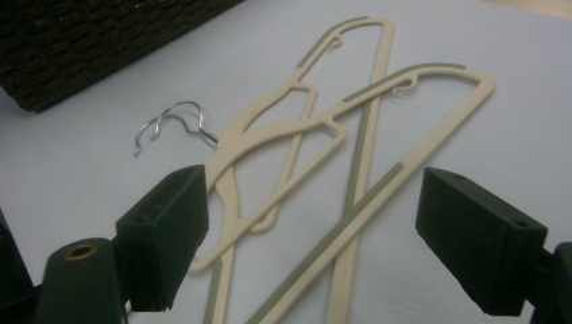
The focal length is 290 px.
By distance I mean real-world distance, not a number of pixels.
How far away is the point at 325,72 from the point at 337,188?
5.42 inches

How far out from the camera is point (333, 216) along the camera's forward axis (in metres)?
0.200

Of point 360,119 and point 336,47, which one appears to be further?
point 336,47

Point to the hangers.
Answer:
[336,142]

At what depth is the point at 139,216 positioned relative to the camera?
2.64 inches

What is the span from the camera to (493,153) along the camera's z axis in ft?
0.704

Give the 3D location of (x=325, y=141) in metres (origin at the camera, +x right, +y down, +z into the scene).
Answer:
(0.033, -0.017, 0.242)

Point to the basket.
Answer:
[82, 46]

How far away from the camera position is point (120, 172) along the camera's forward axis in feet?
0.813

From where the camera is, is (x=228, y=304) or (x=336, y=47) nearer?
(x=228, y=304)

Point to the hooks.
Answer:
(166, 116)

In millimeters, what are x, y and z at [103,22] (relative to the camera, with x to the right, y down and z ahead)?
(-192, -147, 306)

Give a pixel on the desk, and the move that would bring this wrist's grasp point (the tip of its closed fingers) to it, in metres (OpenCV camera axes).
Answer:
[82,177], offset (-0.182, 0.007, 0.137)

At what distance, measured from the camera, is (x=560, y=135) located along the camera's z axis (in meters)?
0.216

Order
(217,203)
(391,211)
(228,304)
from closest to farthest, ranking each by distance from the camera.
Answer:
(228,304)
(391,211)
(217,203)

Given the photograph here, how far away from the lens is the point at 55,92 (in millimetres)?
309

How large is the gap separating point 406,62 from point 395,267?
20.5 centimetres

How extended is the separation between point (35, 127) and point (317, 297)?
322 millimetres

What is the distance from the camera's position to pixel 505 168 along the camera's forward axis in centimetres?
20.6

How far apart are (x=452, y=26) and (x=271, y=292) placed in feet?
1.076

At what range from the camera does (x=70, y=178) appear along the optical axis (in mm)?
250
